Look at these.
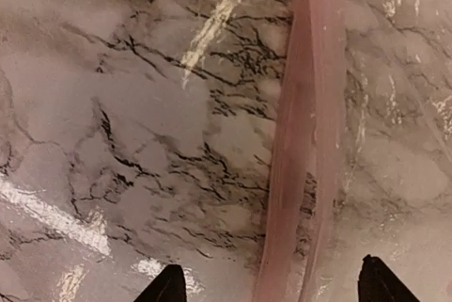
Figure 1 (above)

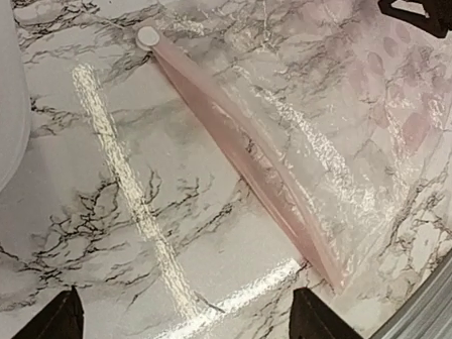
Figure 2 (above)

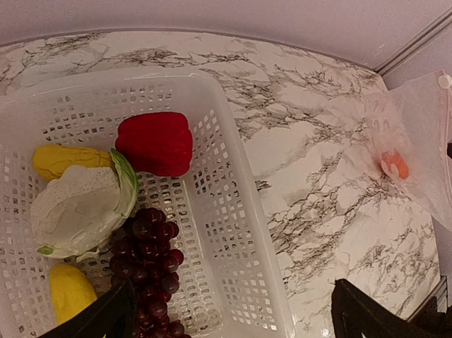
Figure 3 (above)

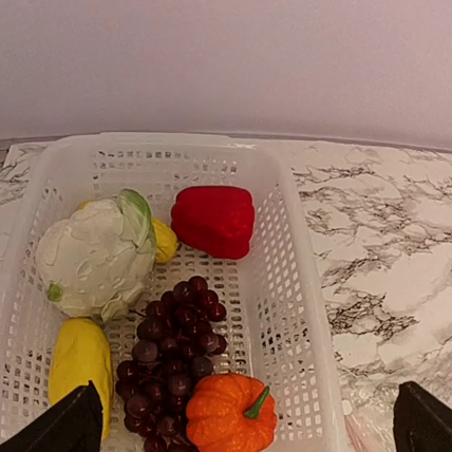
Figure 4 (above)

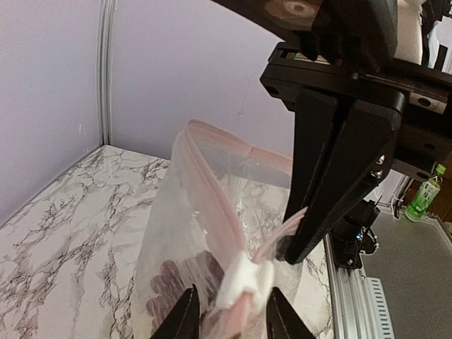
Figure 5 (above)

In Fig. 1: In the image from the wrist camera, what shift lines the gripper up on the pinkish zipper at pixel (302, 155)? 1.4 cm to the right, 1.5 cm up.
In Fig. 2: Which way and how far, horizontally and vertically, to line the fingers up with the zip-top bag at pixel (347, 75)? 15.6 cm to the right, 1.3 cm up.
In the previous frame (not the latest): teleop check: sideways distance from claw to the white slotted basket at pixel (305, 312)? 5.0 cm to the right.
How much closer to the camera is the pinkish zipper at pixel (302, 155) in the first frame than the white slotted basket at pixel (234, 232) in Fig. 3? 11.3 cm.
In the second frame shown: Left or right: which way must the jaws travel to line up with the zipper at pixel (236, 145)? Right.
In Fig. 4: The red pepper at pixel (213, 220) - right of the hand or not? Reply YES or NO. NO.
